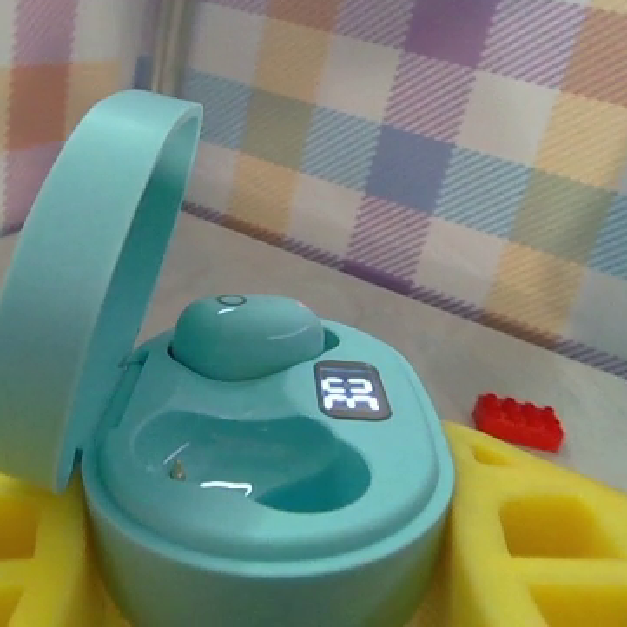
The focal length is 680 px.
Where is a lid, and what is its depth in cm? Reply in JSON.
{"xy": [94, 237], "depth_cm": 5.6}
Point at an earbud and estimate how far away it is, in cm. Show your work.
Location: (230, 336)
Edges: (172, 338), (323, 338)
Apparent size = 323 - 172 = 151 px
Physical size ≈ 2.0 cm
Distance from the camera = focal length * physical size / apparent size = 680 * 2.0 / 151 = 9.0 cm
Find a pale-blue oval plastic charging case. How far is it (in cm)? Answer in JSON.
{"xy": [303, 527], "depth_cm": 5.8}
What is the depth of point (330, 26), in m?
0.81
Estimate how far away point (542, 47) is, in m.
0.72
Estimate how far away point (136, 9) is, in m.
0.83
